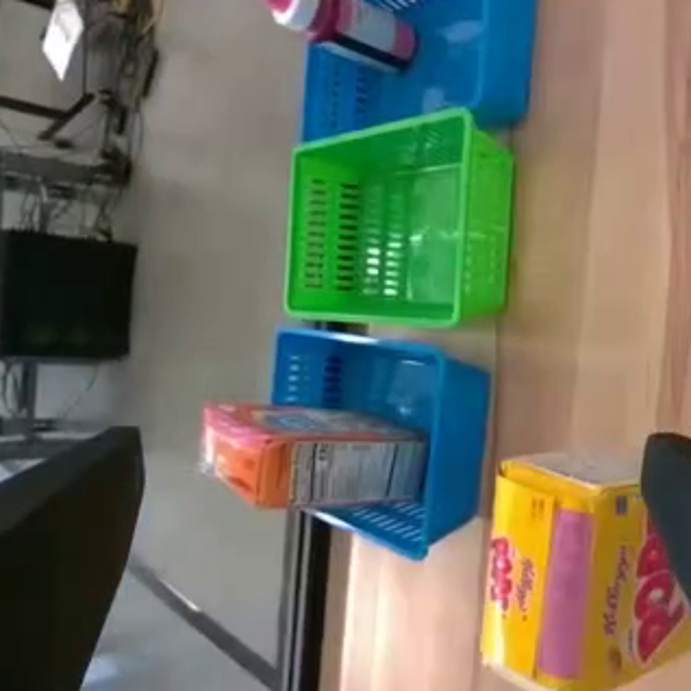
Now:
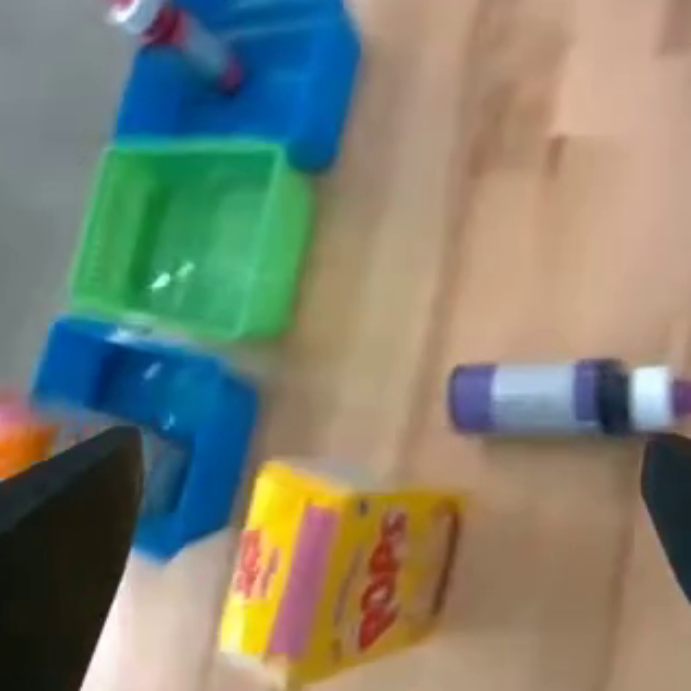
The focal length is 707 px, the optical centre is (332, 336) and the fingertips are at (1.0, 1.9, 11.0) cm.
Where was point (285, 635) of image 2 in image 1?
[553, 651]
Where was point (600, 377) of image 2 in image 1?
out of view
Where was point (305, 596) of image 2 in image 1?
[569, 608]
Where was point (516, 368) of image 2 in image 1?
out of view
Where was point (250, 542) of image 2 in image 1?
[499, 550]
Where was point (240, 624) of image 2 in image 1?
[501, 637]
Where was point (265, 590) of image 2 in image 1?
[524, 604]
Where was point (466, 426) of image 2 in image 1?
out of view
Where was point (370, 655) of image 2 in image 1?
[656, 660]
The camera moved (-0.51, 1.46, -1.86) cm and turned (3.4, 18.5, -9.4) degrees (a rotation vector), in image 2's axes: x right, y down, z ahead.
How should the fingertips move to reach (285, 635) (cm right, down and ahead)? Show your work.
Same point in image 1: (553, 651)
Lens distortion: small
With the camera's turn undone = (553, 651) rotated by (-3.4, -18.5, 9.4) degrees = (265, 704)
Parallax in y = 704 - 635 = 69 px
Pixels from centre = 704 - 336 = 368 px
Depth = (focal length * move down - pixels from centre * move ahead) / parallax = (707 * 1.46 - 368 * (-1.86)) / 69 = (1032.22 - (-684.48)) / 69 = 1716.7 / 69 = 24.9 cm
Right of the camera = (x - centre x) * depth / focal length = (285 - 332) * 24.9 / 707 = -1.7 cm
Down from the camera = (y - centre y) * depth / focal length = (635 - 336) * 24.9 / 707 = 10.5 cm
Offset = (right, down, depth) - fingertips = (-1.7, 10.5, 24.9) - (1.0, 1.9, 11.0) = (-2.7, 8.6, 13.9) cm
Would closing now pinch that exact spot? no
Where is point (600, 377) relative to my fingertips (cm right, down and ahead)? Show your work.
Same point in image 1: out of view, so can't triangulate
Estimated depth: about 30.3 cm
Right of the camera = (x - centre x) * depth / focal length = (600 - 332) * 30.3 / 707 = 11.5 cm
Down from the camera = (y - centre y) * depth / focal length = (377 - 336) * 30.3 / 707 = 1.8 cm
Offset = (right, down, depth) - fingertips = (11.5, 1.8, 30.3) - (1.0, 1.9, 11.0) = (10.5, -0.1, 19.3) cm
Would closing now pinch that exact spot? no
